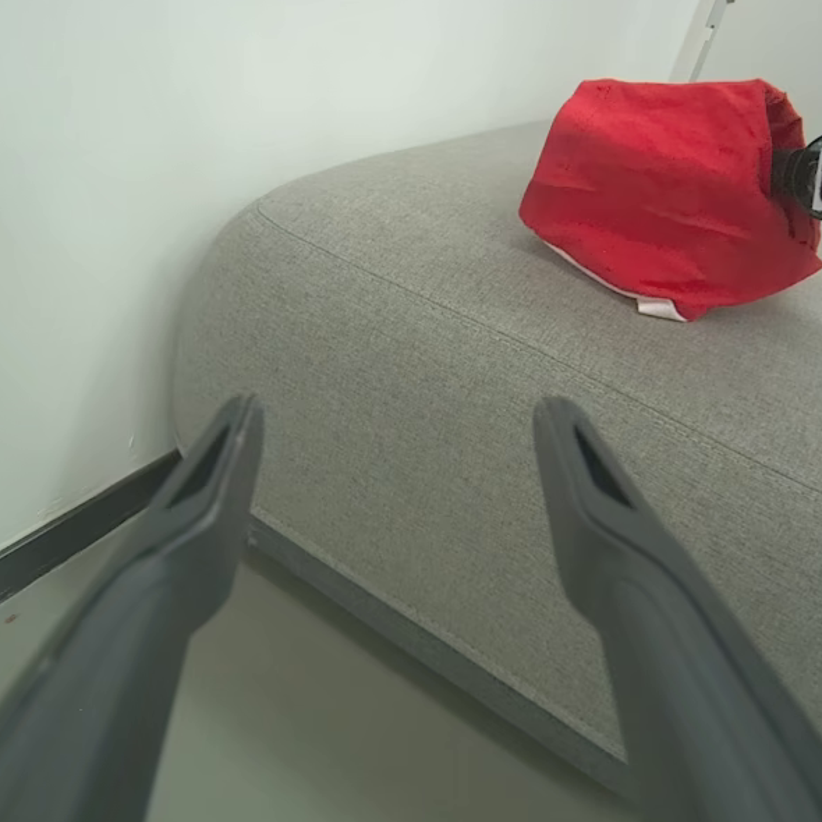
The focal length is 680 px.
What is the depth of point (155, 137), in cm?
45.5
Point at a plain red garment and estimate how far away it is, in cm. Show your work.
Location: (651, 205)
Endpoints: (523, 198), (790, 201)
Size in pixels = √((790 − 523)² + (201 − 198)²) = 267 px
True size ≈ 14.7 cm
Distance = focal length × true size ÷ size in pixels = 680 × 14.7 ÷ 267 = 37.4 cm
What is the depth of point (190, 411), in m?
0.524
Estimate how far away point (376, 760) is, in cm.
51.3
